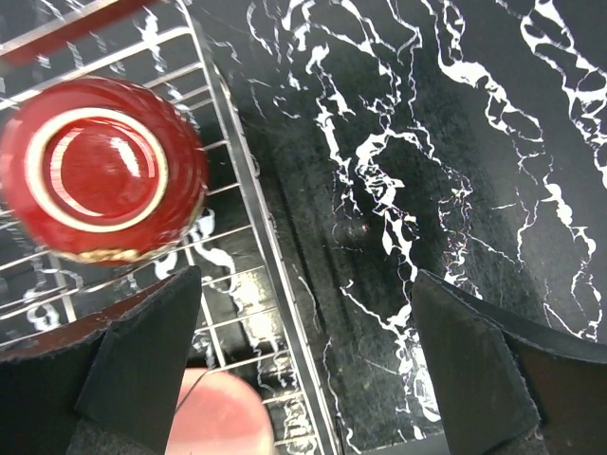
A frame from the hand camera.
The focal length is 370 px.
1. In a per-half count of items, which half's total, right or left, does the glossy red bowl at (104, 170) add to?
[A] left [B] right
A
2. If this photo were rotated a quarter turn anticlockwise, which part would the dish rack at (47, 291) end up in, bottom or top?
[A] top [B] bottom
B
